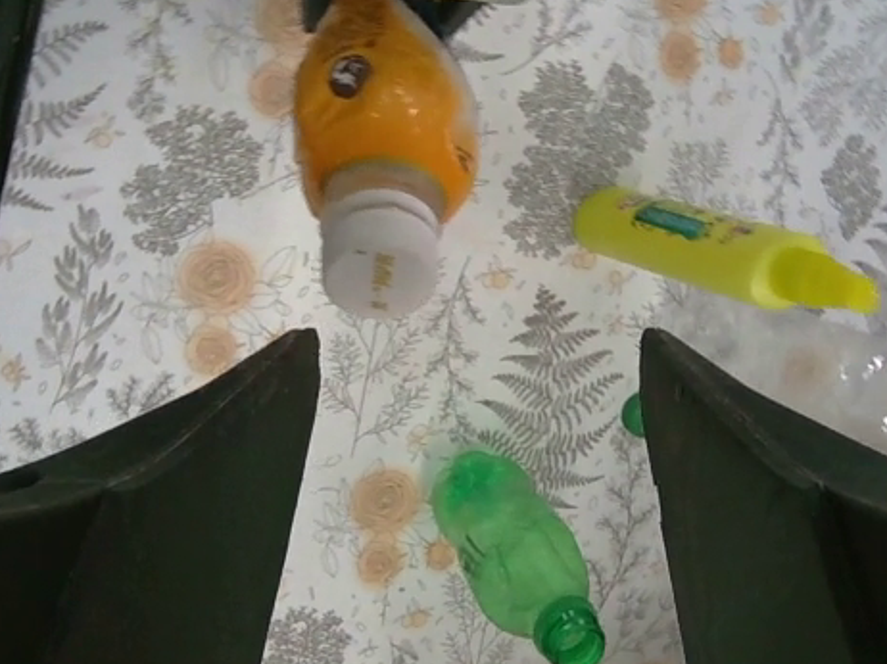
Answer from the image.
The lateral move that lines the hand up with the orange bottle seen at (386, 112) is 2.4 centimeters to the left.
The fingertips would draw level with the green bottle seen at (527, 572) after a forward move of 3.1 centimeters.
Relative to the gripper, the green bottle seen at (527, 572) is on the right.
The forward distance from the fingertips along the gripper's pointing direction to the orange bottle seen at (386, 112) is 7.3 centimeters.
The arm's lateral step to align the jaws with the slim yellow bottle seen at (765, 265) is 12.1 centimeters to the right.
The lateral correction needed for the white cap seen at (381, 233) is to the left.
The camera is separated from the slim yellow bottle seen at (765, 265) by 32.1 centimeters.
